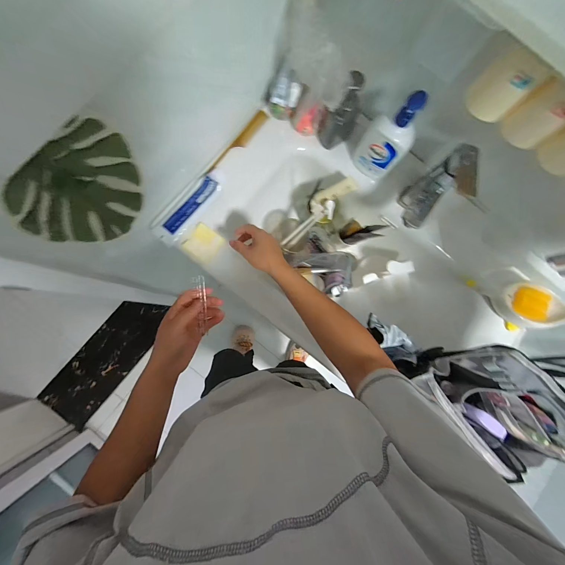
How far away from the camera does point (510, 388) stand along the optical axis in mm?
413

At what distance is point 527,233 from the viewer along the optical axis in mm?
528

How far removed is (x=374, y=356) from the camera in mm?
347

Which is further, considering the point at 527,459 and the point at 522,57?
the point at 527,459

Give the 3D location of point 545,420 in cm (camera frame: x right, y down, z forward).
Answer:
(41.6, 21.8, 40.5)

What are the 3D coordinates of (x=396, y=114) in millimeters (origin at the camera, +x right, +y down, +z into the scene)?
(219, -325, 494)

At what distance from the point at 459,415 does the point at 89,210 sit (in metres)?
0.67

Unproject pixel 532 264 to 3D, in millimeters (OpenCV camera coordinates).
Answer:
(563, -41, 577)

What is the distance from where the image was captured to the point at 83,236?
366 mm

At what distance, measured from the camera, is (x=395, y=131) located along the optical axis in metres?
0.51

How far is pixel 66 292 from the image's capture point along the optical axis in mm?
1258

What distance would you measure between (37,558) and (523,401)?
2.125ft

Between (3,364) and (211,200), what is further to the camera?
(3,364)

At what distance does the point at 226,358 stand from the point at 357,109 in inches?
32.82

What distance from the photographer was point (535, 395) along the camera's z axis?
406 mm

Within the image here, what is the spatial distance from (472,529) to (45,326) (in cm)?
163.6

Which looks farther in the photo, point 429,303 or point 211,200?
point 429,303

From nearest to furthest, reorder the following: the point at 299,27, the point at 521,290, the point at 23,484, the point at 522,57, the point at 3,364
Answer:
the point at 522,57
the point at 299,27
the point at 521,290
the point at 23,484
the point at 3,364

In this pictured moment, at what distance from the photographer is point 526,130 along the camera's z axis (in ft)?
1.20

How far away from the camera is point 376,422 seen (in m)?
0.26

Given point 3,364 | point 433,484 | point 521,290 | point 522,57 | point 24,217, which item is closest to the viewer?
point 433,484

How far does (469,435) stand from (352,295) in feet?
1.20

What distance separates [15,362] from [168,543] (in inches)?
59.32
